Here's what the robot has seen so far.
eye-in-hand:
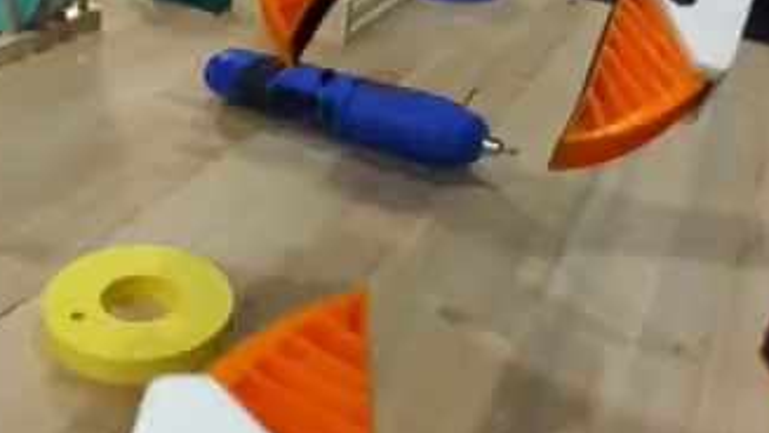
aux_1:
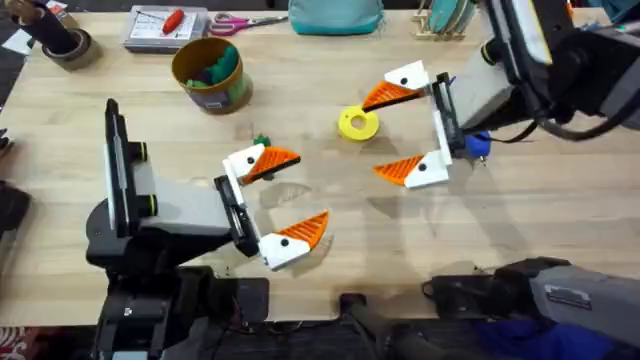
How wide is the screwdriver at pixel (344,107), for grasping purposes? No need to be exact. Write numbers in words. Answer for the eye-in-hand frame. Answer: Five centimetres
